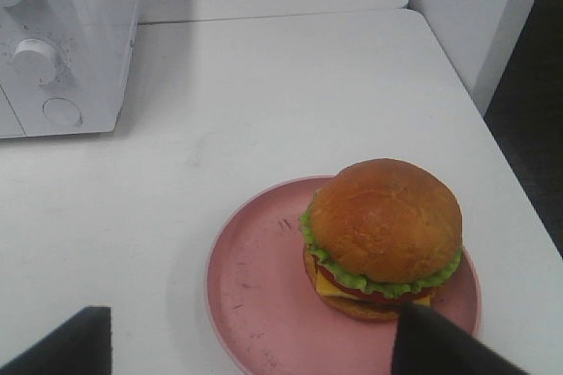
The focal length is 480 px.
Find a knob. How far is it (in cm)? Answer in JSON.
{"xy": [36, 57], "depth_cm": 42.7}
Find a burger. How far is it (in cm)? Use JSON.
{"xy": [381, 227], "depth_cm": 31.9}
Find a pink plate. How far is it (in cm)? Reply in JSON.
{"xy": [323, 359], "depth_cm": 35.6}
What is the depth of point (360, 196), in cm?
33.0
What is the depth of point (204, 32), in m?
0.669
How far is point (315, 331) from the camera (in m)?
0.369
